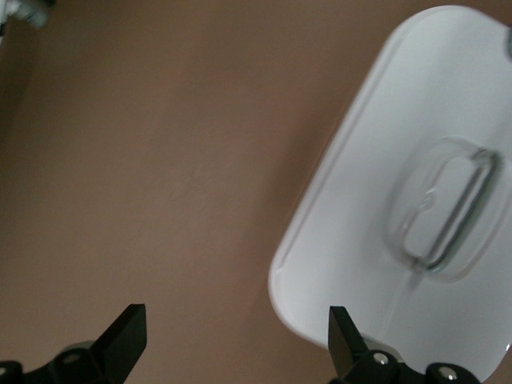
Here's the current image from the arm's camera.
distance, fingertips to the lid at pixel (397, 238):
18.0 cm
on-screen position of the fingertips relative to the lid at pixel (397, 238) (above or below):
below
